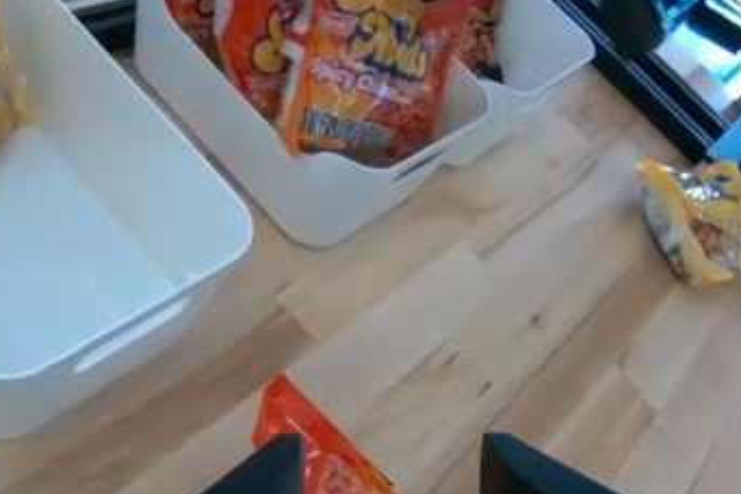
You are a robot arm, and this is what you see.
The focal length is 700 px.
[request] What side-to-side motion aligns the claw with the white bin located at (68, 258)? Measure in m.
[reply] 0.142 m to the left
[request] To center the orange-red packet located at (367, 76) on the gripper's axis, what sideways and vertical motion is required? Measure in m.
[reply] 0.011 m to the right, 0.062 m up
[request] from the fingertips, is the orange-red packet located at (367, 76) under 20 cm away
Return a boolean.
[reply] false
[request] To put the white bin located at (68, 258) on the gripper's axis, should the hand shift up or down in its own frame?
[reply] down
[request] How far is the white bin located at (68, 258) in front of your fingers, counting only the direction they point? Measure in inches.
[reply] ~9.8 in
